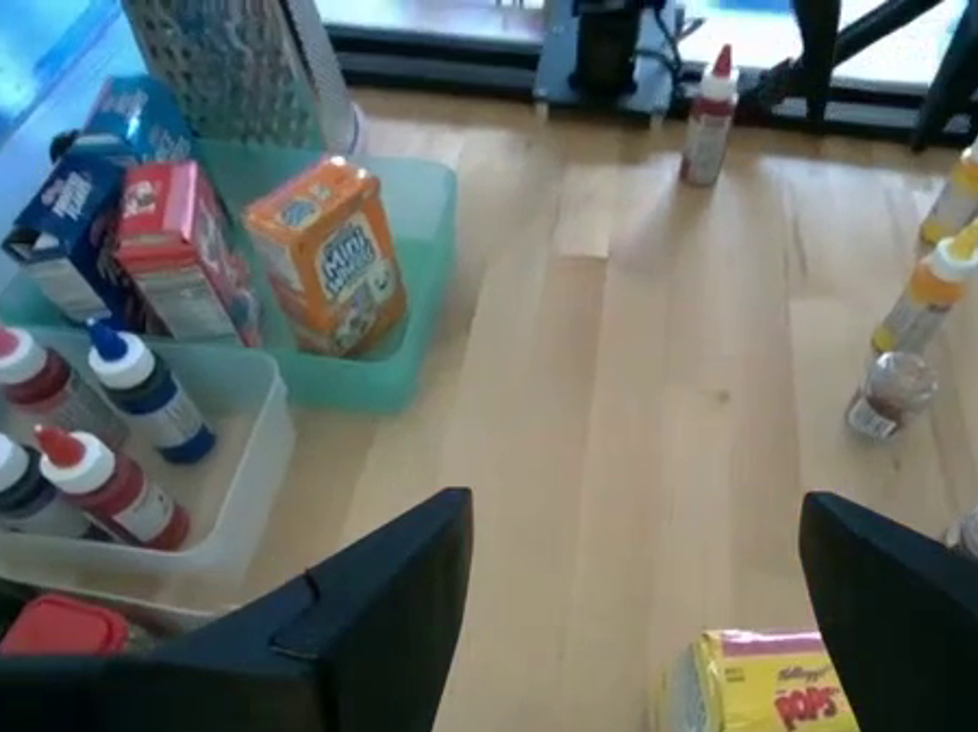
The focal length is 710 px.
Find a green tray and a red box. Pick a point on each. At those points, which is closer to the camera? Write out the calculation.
Green tray: pixel (368, 383), depth ≈ 43.6 cm
Red box: pixel (174, 253), depth ≈ 38.4 cm
Compare the depths: 38.4 < 43.6
Closer to the camera: red box
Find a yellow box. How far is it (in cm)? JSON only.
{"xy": [748, 698], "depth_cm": 26.2}
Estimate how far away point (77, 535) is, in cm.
37.6
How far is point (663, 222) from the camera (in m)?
0.586
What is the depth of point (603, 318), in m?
0.525
